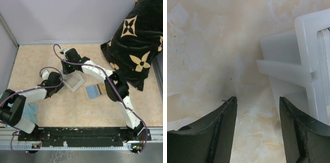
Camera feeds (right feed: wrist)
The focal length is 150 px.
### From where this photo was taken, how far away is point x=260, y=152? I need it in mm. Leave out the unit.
180

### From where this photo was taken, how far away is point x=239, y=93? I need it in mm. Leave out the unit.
155

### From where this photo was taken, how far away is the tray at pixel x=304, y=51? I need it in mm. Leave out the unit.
82

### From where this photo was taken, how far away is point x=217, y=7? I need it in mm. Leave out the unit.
132

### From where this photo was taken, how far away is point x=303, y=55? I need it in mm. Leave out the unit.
84

